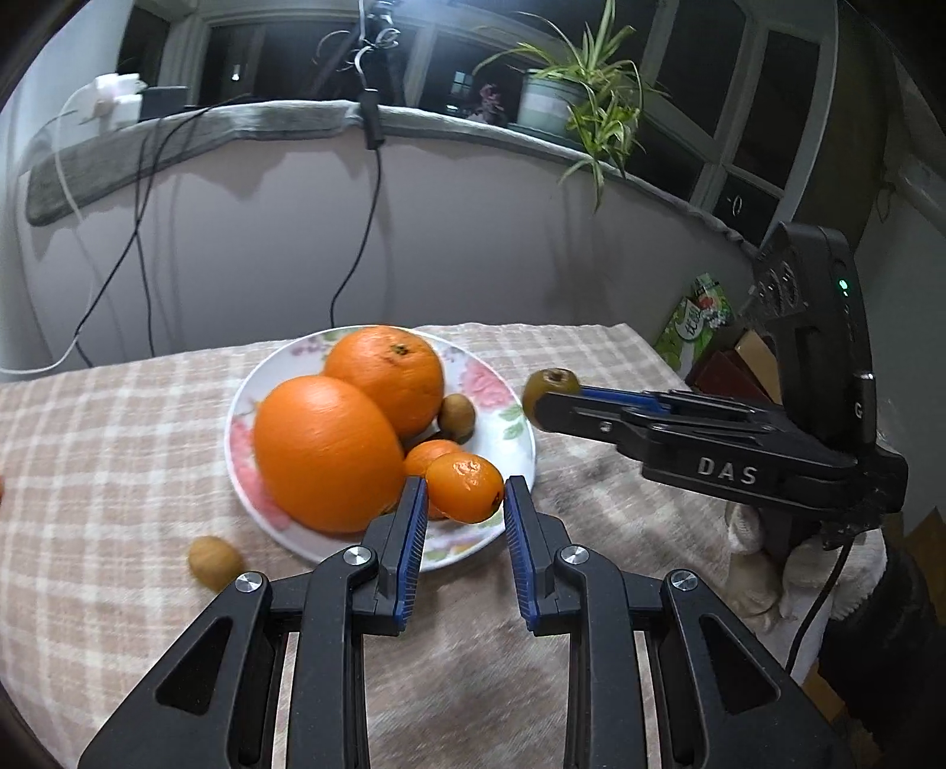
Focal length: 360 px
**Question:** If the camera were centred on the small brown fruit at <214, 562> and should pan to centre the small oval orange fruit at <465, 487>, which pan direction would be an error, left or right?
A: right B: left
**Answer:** B

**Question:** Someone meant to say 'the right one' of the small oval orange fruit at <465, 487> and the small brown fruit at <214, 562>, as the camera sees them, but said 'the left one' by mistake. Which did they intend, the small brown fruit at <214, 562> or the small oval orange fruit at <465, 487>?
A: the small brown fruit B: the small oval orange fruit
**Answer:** B

